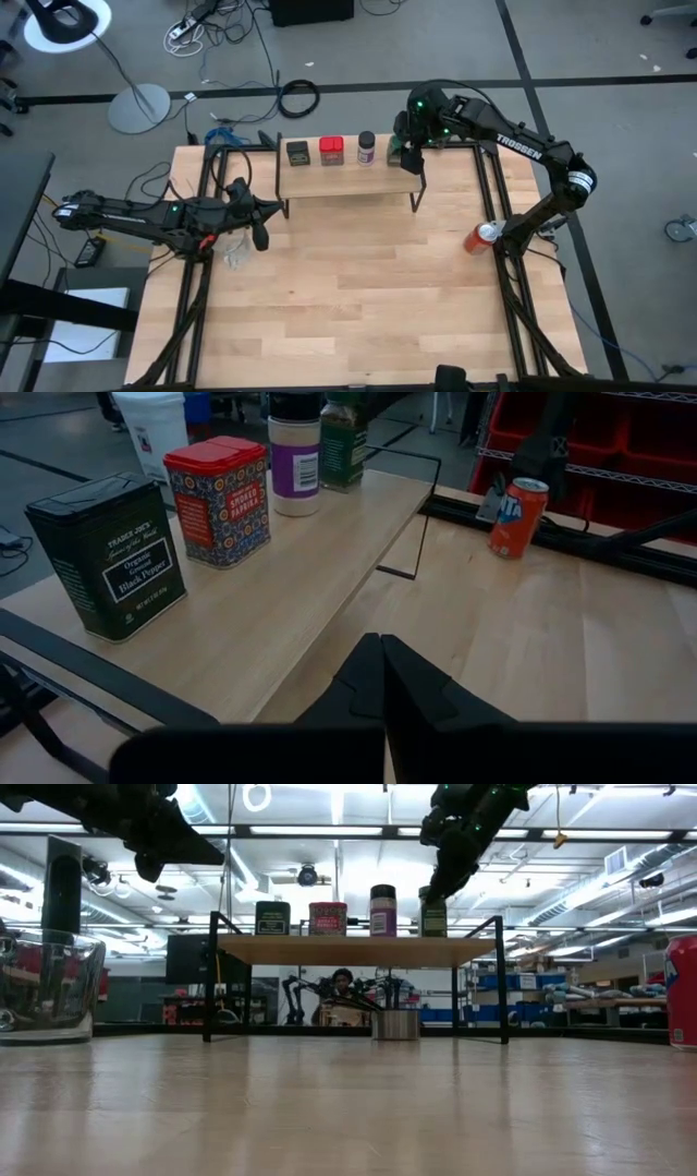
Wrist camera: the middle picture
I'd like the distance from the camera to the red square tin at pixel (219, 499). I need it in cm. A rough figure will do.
Around 24 cm.

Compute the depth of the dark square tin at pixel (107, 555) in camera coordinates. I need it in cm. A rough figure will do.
Maybe 18 cm.

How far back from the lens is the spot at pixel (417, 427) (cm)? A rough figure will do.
Close to 468 cm.

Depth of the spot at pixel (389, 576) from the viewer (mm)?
Looks like 552 mm.

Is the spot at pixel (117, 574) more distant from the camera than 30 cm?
No

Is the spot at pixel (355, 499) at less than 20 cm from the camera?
No

